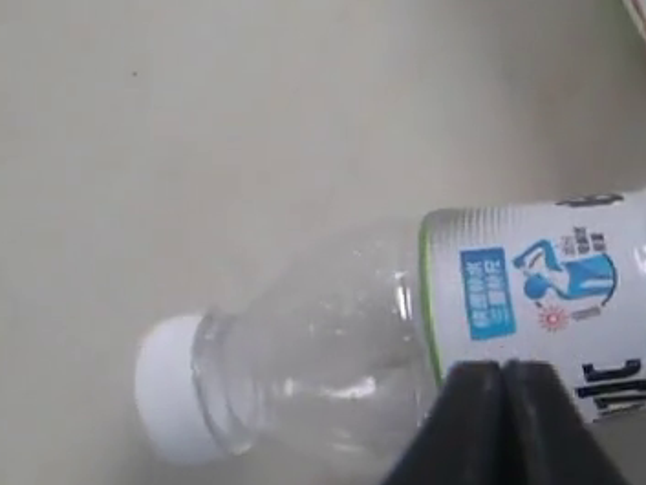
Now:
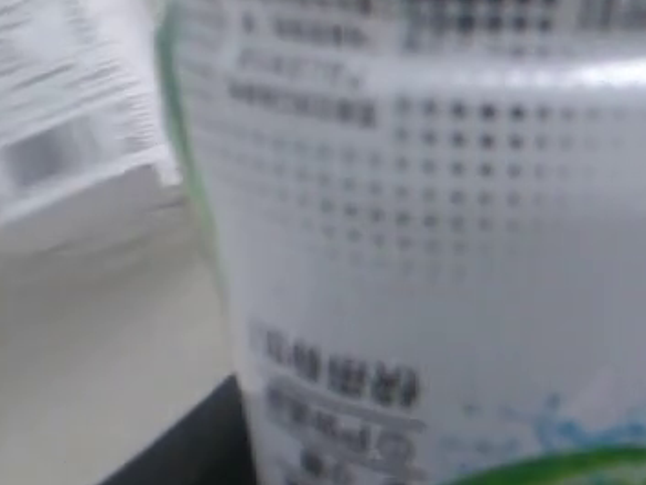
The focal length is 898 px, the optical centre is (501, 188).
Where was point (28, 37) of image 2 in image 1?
out of view
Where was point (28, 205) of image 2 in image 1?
out of view
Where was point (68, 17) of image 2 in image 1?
out of view
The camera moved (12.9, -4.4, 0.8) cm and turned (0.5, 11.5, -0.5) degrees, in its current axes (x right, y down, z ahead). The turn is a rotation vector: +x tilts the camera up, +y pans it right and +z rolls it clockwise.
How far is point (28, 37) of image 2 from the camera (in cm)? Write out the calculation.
Match in image 1: out of view, so can't triangulate
Estimated depth ≈ 22.4 cm
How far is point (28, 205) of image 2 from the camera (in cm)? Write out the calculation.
Match in image 1: out of view, so can't triangulate
Estimated depth ≈ 22.1 cm
